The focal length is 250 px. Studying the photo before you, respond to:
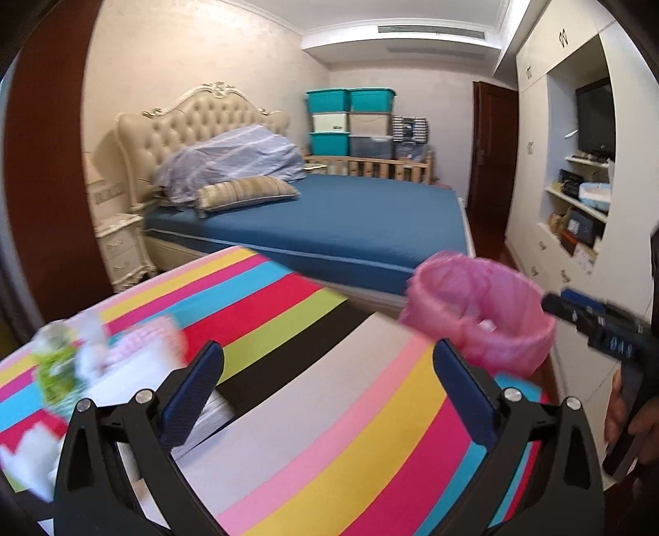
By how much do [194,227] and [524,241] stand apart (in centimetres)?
249.3

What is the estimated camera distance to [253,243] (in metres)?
1.035

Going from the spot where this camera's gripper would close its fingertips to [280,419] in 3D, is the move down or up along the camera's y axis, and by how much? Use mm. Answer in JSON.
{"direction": "down", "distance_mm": 89}

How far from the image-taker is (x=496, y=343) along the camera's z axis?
22.3 cm

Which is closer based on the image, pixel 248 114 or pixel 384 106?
pixel 248 114

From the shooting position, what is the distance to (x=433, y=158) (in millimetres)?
3377

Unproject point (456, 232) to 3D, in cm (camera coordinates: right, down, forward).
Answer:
(54.4, -16.7, 98.0)

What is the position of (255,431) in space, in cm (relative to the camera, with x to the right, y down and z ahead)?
(-6.1, 13.1, 17.4)

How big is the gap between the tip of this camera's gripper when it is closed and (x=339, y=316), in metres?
0.183

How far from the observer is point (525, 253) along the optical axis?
1705 mm

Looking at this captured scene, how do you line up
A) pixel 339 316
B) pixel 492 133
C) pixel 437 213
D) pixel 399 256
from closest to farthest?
pixel 339 316
pixel 399 256
pixel 437 213
pixel 492 133

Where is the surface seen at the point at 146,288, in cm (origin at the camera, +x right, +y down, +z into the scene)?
(-31.5, 2.8, 35.4)

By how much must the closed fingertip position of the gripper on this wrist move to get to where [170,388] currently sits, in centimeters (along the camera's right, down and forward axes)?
(-5.4, 0.5, -6.2)

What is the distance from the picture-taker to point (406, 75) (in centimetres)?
292.2

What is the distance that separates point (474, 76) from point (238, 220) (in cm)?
393.4

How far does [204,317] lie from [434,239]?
836 millimetres

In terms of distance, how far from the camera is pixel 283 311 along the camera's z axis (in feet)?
1.039

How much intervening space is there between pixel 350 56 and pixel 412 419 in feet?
14.522

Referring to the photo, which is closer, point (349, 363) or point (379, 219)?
point (349, 363)

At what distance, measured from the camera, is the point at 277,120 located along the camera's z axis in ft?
8.239

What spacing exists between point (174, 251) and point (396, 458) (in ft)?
5.111

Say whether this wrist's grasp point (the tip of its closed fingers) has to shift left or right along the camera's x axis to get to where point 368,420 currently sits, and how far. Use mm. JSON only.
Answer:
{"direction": "right", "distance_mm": 33}

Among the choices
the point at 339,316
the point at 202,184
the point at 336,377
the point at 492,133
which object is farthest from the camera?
the point at 492,133

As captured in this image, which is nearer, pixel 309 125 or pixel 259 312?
pixel 259 312

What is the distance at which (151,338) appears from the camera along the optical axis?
188 millimetres

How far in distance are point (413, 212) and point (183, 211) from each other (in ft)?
4.261

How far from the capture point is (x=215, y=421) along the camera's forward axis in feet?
0.529
